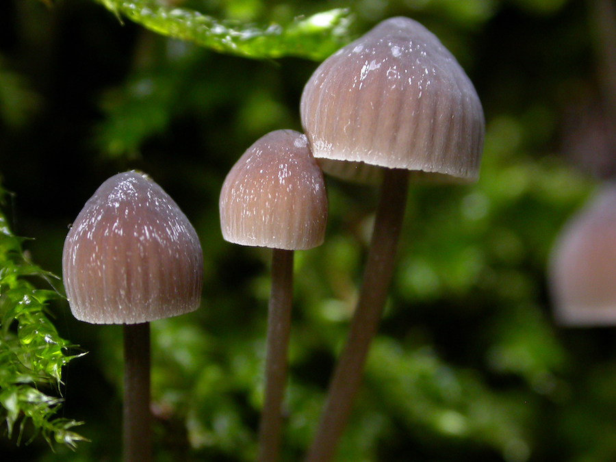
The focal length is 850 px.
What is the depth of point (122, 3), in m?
0.069
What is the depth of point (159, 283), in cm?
5.7
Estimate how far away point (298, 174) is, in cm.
6.0
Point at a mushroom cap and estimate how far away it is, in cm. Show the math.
Pixel: (393, 107)
Opposite edges: (302, 94), (484, 121)
Span in the image = sqrt((484 - 302)^2 + (121 - 94)^2) = 184 px
Physical span ≈ 1.3 cm
Distance from the camera = focal length * physical span / span in the image = 850 * 1.3 / 184 = 6.0 cm
